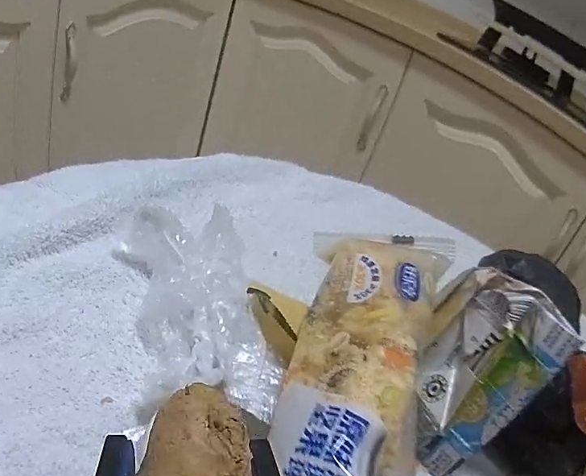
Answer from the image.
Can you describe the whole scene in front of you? A white towel-like cloth covers a rounded surface holding a crumpled clear plastic bag, a packaged food item, a shiny carton-like pack and some dark objects. A lumpy brown item is close to my gripper at the bottom. Behind the surface are cream kitchen cabinets, with a countertop and what looks like a stove at the upper right.
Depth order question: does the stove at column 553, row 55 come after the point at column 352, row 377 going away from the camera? yep
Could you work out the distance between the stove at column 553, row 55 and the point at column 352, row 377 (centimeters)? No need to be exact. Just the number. 91
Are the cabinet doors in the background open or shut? The cabinet doors are shut.
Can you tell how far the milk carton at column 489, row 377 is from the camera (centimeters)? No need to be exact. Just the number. 18
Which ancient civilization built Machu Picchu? The Inca
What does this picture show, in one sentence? It shows packaged food, crumpled clear plastic and a lumpy brown item on a white cloth in front of cream kitchen cabinets.
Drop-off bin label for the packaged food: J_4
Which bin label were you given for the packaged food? The packaged food goes to the bin labelled J_4.
